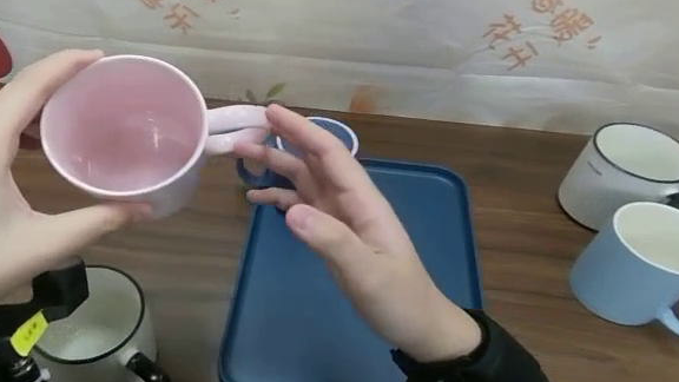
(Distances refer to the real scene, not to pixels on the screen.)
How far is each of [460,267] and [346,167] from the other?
11.48 inches

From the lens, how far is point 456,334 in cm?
30.7

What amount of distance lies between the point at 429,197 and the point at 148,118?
366 mm

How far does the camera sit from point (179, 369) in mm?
458

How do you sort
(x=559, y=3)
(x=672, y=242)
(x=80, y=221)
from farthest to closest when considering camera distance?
(x=559, y=3) → (x=672, y=242) → (x=80, y=221)

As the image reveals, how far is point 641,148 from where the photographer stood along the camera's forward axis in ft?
1.88

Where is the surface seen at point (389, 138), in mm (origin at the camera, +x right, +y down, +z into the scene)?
(58, -69, 679)

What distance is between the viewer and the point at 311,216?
0.27 metres

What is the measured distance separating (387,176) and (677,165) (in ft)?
0.86

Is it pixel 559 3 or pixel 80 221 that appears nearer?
pixel 80 221

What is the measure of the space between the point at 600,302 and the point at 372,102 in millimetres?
338

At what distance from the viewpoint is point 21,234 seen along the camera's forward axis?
221mm

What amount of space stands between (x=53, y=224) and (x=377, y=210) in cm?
15.7

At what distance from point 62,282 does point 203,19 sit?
1.385 feet

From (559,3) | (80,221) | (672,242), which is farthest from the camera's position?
(559,3)

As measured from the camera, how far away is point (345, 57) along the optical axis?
0.66 m

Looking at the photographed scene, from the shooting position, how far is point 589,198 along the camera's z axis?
1.947ft

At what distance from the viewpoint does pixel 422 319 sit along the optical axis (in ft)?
0.96

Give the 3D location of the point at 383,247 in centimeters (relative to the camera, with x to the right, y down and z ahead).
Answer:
(2.1, 3.1, 28.7)

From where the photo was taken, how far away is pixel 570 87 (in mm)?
685

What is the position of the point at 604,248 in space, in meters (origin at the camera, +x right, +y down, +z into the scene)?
(0.222, 0.052, 0.522)
